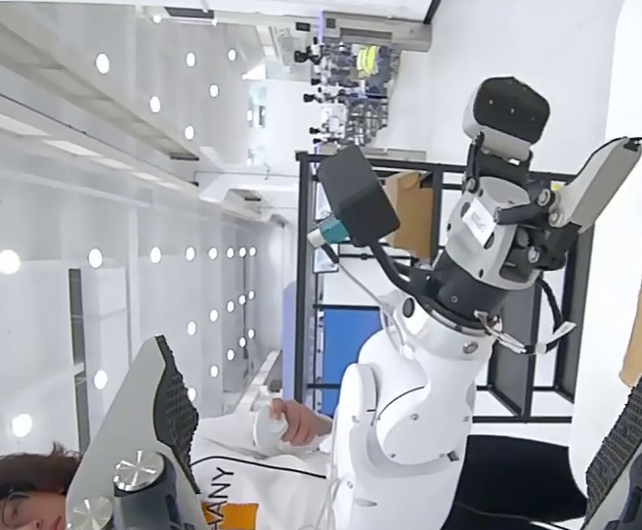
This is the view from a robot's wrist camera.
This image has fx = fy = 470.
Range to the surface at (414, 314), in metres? Estimated at 0.334 metres.
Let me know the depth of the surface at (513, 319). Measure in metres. I'd say 1.480 metres.
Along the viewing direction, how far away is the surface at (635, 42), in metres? Approximately 0.467 metres.
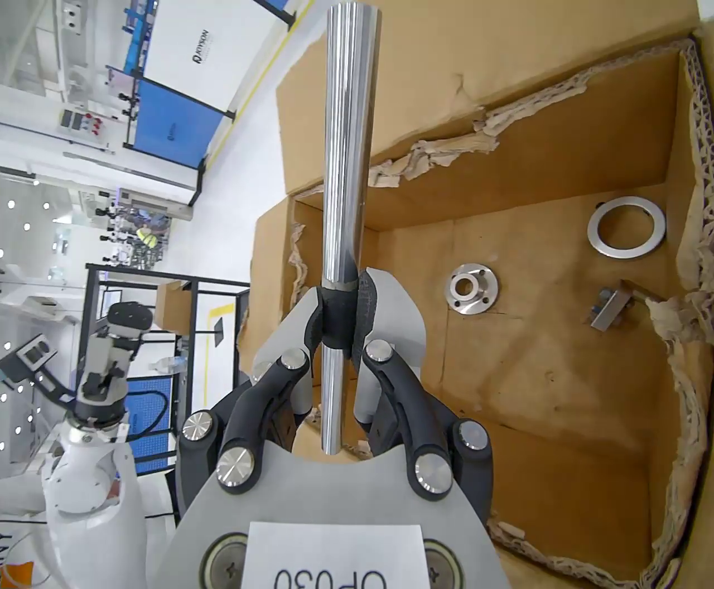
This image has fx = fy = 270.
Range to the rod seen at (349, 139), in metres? Estimated at 0.083 metres.
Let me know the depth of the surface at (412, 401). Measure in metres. I'd say 0.072 metres.
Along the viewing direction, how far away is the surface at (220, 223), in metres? Approximately 3.228 metres.
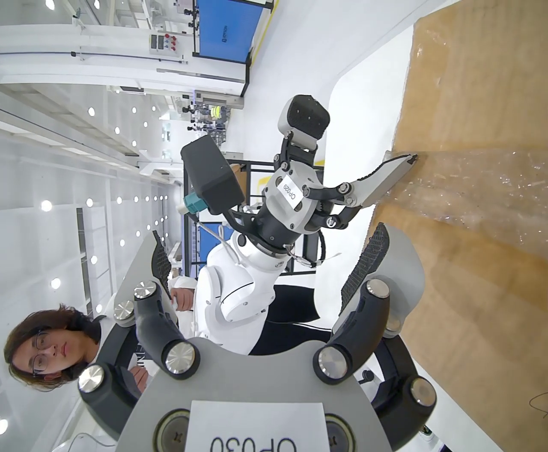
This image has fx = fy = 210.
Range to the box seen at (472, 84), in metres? Estimated at 0.105 metres.
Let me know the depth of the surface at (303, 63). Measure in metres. I'd say 1.999 metres.
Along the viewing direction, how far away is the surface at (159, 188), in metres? Approximately 6.163 metres.
